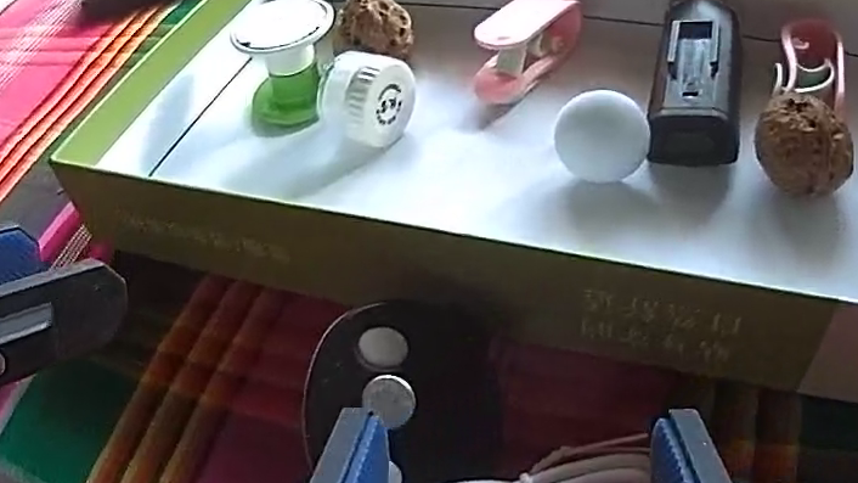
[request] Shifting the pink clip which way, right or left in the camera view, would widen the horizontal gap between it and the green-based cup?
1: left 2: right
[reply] 2
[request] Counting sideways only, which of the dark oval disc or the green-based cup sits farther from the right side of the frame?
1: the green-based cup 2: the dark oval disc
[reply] 1
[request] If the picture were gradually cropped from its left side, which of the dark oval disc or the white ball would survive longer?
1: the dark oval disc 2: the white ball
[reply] 2
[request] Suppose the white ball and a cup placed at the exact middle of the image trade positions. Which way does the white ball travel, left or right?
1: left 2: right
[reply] 1
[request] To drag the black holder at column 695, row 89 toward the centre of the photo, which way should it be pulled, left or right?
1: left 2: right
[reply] 1
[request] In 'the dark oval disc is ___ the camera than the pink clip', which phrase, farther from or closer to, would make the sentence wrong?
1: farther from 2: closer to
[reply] 1
